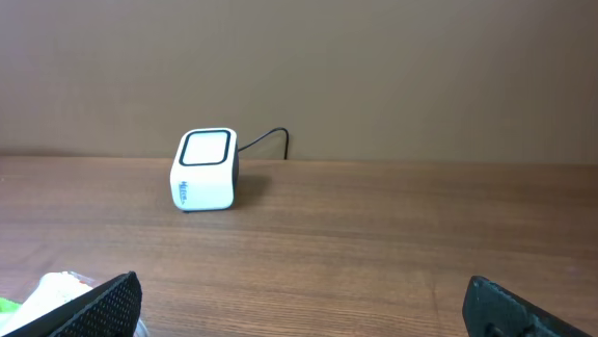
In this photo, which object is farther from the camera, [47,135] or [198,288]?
[47,135]

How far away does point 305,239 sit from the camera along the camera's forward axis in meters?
0.42

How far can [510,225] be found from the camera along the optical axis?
42.7 centimetres

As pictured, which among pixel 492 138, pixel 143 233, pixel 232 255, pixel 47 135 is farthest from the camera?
pixel 47 135

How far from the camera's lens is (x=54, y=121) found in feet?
2.29

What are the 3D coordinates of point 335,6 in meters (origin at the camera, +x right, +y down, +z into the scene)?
(0.057, -0.250, 0.519)

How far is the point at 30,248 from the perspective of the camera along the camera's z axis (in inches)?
17.08

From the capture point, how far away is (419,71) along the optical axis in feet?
1.78

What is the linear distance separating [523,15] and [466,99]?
0.14 meters

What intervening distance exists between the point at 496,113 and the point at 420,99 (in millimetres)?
127

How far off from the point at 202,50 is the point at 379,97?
0.32 meters

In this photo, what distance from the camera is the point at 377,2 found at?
507 mm

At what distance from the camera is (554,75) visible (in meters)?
0.51

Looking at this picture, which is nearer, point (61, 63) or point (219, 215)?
point (219, 215)

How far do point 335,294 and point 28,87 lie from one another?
727mm

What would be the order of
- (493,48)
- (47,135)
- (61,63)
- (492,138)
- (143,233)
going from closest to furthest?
(143,233) → (493,48) → (492,138) → (61,63) → (47,135)

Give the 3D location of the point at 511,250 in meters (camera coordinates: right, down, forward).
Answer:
(0.246, 0.094, 0.384)

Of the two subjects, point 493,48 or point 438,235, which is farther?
point 493,48

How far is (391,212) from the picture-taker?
46.7 centimetres

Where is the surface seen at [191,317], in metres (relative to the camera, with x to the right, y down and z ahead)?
(-0.102, 0.142, 0.320)

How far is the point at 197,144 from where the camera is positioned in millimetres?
522

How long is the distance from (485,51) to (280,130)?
0.36 metres

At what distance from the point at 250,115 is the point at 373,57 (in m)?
0.24
